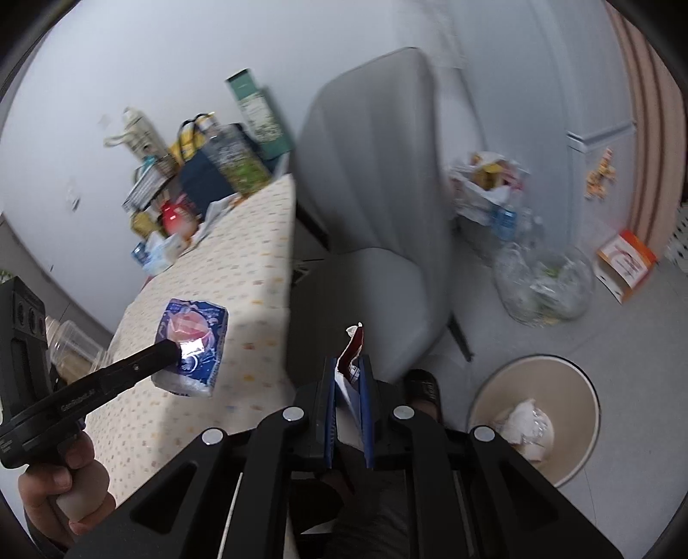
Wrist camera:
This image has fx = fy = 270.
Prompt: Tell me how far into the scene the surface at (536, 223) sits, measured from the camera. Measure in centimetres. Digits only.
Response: 75.6

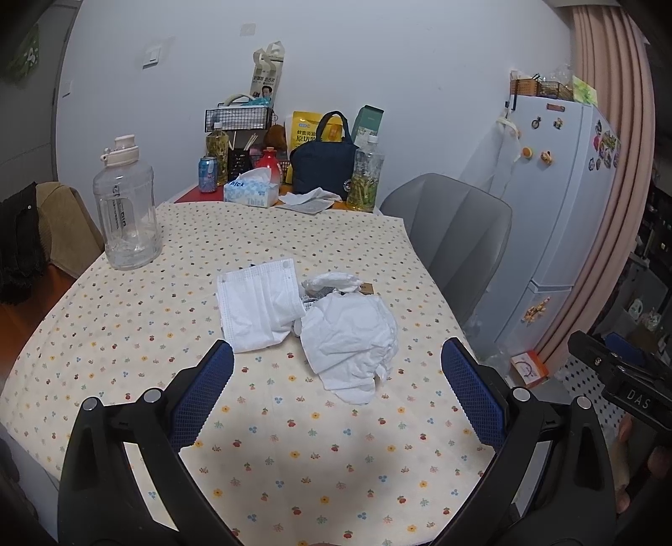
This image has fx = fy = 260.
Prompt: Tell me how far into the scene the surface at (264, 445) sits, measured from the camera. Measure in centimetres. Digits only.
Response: 18.6

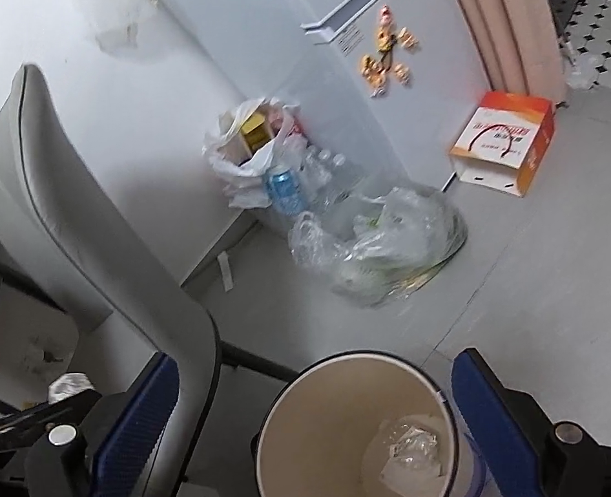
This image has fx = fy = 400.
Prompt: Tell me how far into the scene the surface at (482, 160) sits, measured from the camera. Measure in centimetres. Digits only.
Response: 90.5

